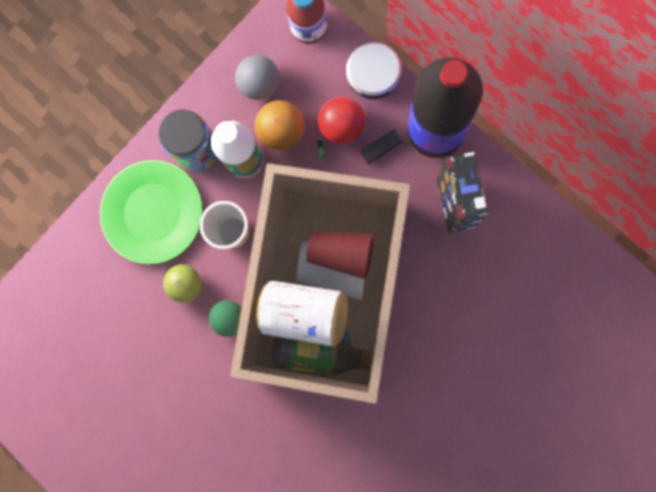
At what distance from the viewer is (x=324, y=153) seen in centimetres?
139.0

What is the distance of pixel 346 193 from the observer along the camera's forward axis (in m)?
1.31

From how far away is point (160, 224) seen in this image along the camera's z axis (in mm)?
1400

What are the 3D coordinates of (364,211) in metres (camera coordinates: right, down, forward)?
(0.057, -0.055, 1.386)

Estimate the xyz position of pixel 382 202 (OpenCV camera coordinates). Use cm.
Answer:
(8.2, -6.6, 133.7)

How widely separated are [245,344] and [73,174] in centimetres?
133.4

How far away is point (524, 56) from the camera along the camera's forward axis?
5.878 ft

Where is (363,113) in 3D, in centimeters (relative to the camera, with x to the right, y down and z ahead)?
(5.4, -20.5, 135.7)

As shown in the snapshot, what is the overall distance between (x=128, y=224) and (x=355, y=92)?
1.382 feet

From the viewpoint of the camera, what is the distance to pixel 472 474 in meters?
1.34

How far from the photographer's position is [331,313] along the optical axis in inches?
46.06

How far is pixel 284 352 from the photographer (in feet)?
4.02

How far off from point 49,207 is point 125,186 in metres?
1.06

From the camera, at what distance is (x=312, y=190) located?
1332 mm

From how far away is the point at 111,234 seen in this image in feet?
4.57
